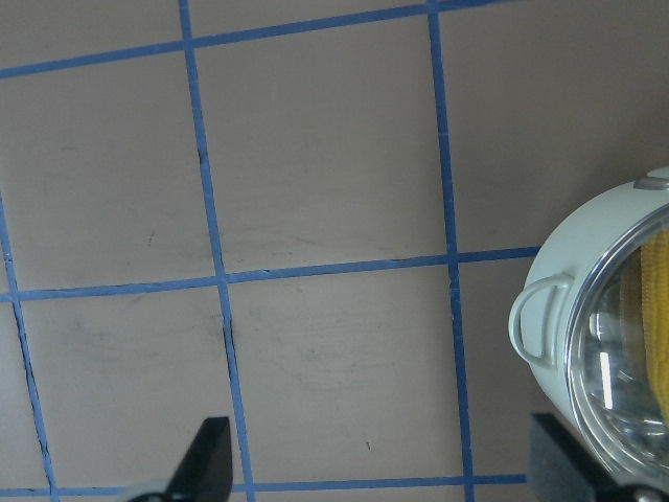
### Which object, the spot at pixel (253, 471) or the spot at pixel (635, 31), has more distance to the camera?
Of the spot at pixel (253, 471) and the spot at pixel (635, 31), the camera is farther from the spot at pixel (253, 471).

